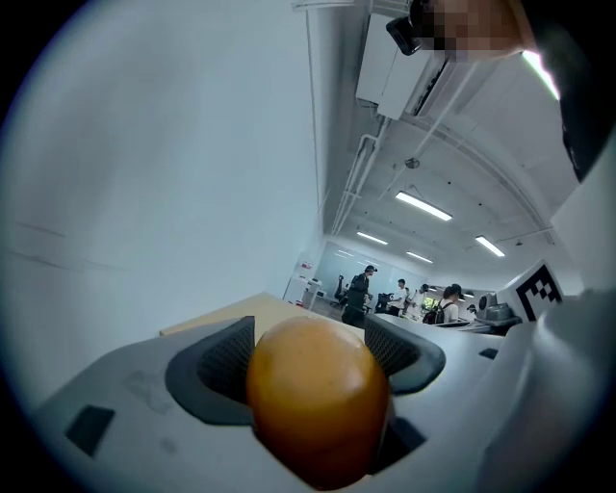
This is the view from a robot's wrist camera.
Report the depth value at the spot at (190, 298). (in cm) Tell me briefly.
The spot at (190, 298) has a depth from the camera of 43.4 centimetres.
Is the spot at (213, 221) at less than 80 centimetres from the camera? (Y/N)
Y
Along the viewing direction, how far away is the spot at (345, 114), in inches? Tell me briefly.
The estimated depth of the spot at (345, 114) from the camera is 59.6 inches.
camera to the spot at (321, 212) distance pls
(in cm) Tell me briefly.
The spot at (321, 212) lies at roughly 299.1 centimetres from the camera.
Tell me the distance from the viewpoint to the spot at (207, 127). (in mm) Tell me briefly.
The camera sees the spot at (207, 127) at a depth of 276 millimetres.
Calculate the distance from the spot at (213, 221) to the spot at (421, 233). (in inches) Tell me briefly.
The spot at (421, 233) lies at a distance from the spot at (213, 221) of about 205.4 inches.
